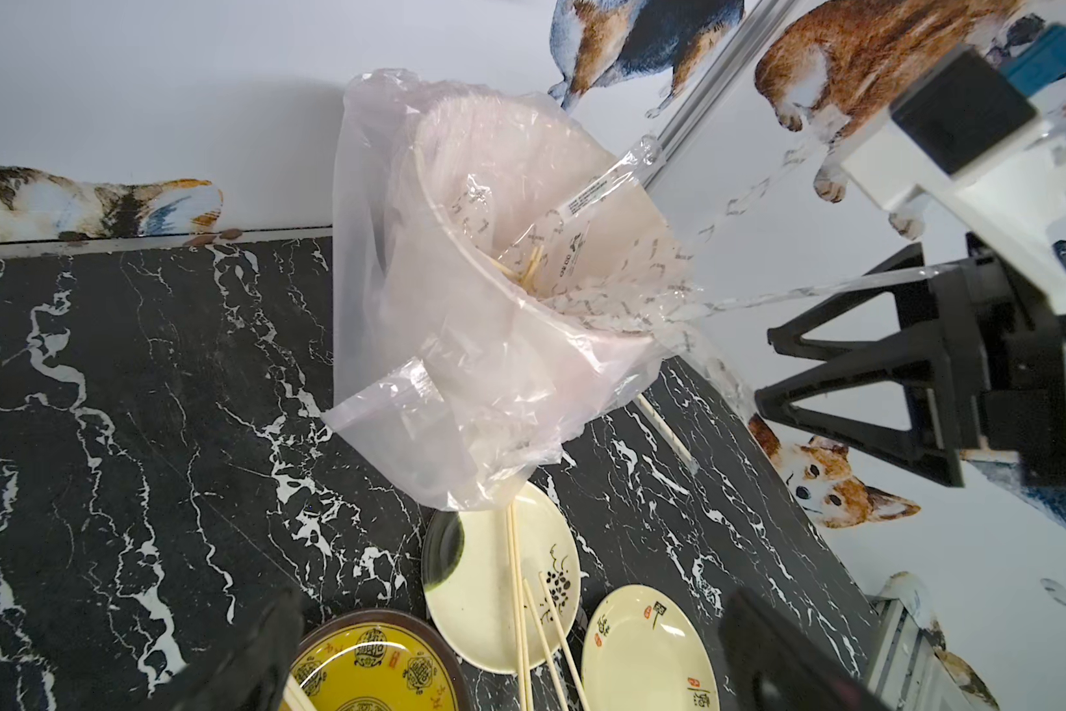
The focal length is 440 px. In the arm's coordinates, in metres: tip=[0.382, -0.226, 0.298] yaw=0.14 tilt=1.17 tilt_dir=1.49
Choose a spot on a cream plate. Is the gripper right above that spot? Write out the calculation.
Cream plate: pixel (647, 672)
Spot straight below the gripper: (326, 685)
Gap right in the picture ≈ 0.277 m
Gap up in the picture ≈ 0.015 m
Picture right, in the arm's axes = (cos(yaw), sin(yaw)) = (cos(0.14), sin(0.14)) = (0.990, 0.140)
Picture up, in the arm's axes = (-sin(yaw), cos(yaw)) = (-0.140, 0.990)
Move = gap right · picture right + gap up · picture up = 0.277 · (0.990, 0.140) + 0.015 · (-0.140, 0.990) = (0.272, 0.054) m
Target = tip + move = (0.382, -0.226) + (0.272, 0.054) = (0.654, -0.172) m
Distance to move = √(0.272² + 0.054²) = 0.277 m
Lined up (within 0.02 m)? 0.277 ≥ 0.02, so no
